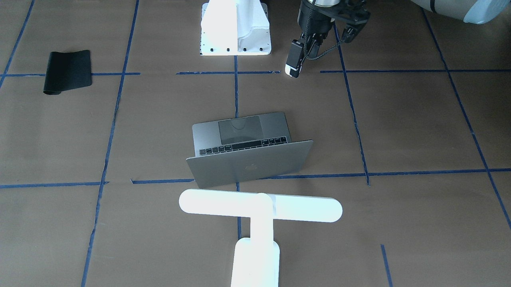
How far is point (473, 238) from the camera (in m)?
0.791
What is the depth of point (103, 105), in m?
0.920
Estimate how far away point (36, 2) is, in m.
1.083
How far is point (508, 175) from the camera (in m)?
0.880
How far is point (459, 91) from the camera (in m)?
1.012
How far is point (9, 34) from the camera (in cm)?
101.4
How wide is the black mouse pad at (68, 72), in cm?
14.6
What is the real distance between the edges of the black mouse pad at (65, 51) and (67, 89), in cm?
16.2
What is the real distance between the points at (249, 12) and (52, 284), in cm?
99.9
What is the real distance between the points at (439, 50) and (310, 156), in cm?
71.0
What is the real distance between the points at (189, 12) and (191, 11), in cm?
1.1
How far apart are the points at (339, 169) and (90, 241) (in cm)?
73.9
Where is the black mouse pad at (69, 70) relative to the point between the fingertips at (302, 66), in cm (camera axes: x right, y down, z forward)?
-77.1, -7.1, 29.5
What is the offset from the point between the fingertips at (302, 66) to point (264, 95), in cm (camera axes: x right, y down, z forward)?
-8.5, 1.7, 29.0
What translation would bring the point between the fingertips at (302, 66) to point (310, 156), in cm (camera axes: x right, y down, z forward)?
5.9, 22.9, 20.3
